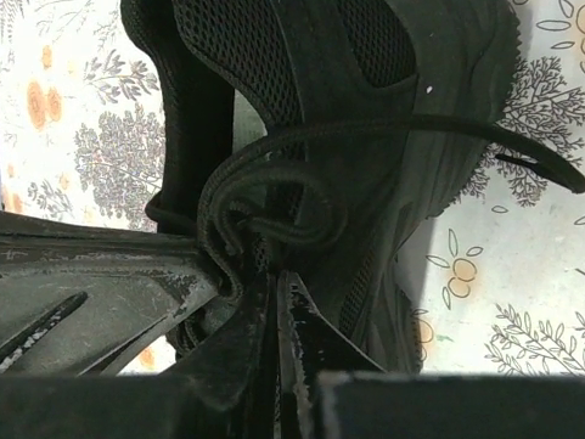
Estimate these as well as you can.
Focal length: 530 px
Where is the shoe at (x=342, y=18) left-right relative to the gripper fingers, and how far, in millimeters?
right: 16 millimeters

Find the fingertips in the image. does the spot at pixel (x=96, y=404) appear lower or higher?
lower

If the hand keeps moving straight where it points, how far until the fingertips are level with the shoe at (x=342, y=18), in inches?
1.6 inches

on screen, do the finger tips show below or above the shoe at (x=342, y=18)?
below

